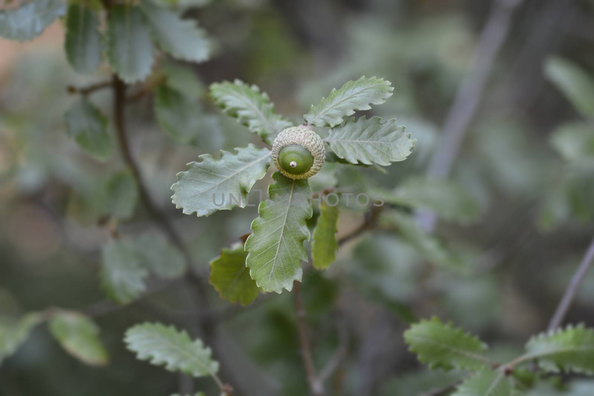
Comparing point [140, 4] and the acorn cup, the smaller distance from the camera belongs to the acorn cup.
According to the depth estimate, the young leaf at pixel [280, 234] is 0.22 meters from the camera.
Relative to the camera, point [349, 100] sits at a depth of 0.22 meters.
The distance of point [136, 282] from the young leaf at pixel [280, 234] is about 0.10 meters.
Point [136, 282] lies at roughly 0.29 meters from the camera.
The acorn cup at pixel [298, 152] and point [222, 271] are 0.05 meters apart.
